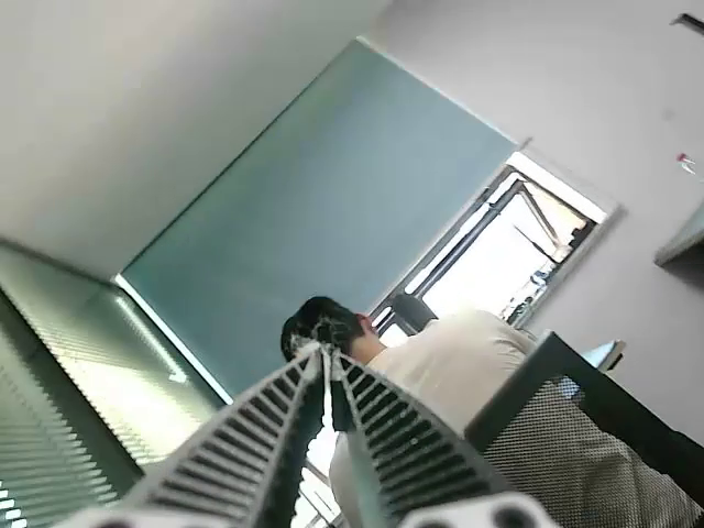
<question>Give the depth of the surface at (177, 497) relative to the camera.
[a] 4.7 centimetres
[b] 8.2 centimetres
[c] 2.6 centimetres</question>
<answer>[b] 8.2 centimetres</answer>
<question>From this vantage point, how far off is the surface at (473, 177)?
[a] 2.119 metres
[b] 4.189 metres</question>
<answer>[a] 2.119 metres</answer>
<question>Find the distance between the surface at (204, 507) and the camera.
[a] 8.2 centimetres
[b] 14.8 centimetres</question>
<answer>[a] 8.2 centimetres</answer>
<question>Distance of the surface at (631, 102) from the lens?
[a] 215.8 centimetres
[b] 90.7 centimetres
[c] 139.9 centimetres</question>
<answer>[a] 215.8 centimetres</answer>
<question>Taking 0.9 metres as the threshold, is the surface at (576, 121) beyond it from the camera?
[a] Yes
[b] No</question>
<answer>[a] Yes</answer>
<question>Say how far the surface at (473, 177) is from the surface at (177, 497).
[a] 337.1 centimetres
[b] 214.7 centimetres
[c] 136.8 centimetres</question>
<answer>[b] 214.7 centimetres</answer>
